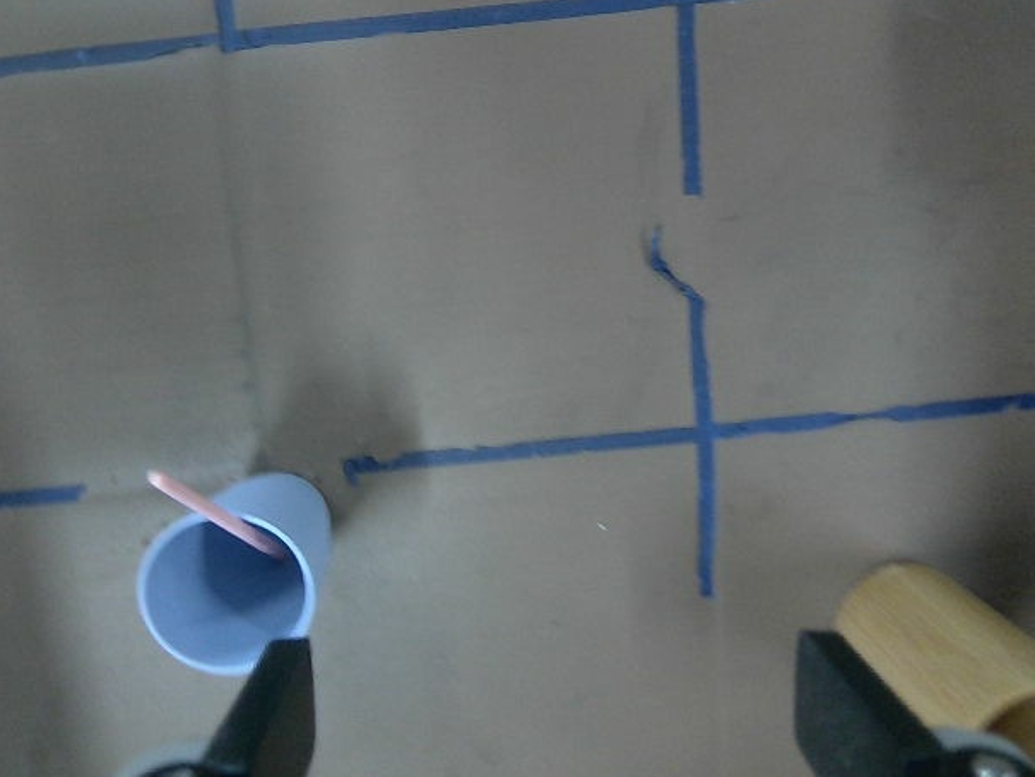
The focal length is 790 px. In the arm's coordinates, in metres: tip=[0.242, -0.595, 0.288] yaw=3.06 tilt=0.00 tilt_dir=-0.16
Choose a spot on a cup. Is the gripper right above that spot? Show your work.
Cup: pixel (216, 598)
Spot straight below the gripper: (516, 421)
Gap right in the picture ~ -0.155 m
Gap up in the picture ~ -0.078 m
Picture right, in the arm's axes = (cos(yaw), sin(yaw)) = (cos(3.06), sin(3.06)) = (-0.997, 0.082)
Picture up, in the arm's axes = (-sin(yaw), cos(yaw)) = (-0.082, -0.997)
Move = gap right * picture right + gap up * picture up = -0.155 * (-0.997, 0.082) + (-0.078) * (-0.082, -0.997) = (0.161, 0.065) m
New position = tip + move = (0.242, -0.595) + (0.161, 0.065) = (0.403, -0.530) m
Distance to move = sqrt(0.161**2 + 0.065**2) = 0.174 m
Lined up (within 0.02 m)? 0.174 >= 0.02, so no
